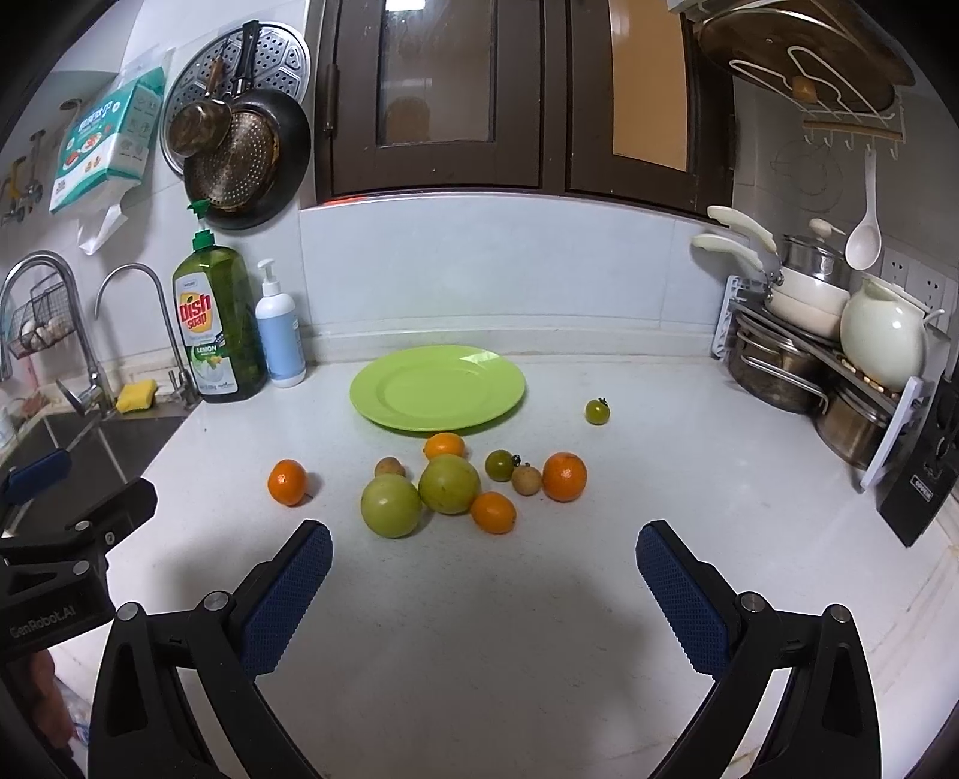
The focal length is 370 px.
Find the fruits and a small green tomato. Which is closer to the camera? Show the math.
Fruits: pixel (450, 482), depth ~ 27.7 cm
Small green tomato: pixel (597, 411), depth ~ 40.4 cm
Comparison: 27.7 < 40.4
Answer: fruits
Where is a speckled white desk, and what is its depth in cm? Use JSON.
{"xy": [479, 646], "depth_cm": 20.2}
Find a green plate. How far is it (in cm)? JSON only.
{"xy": [437, 390], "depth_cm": 46.6}
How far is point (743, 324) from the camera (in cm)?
48.1
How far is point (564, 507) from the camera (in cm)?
30.7
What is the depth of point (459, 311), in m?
0.55
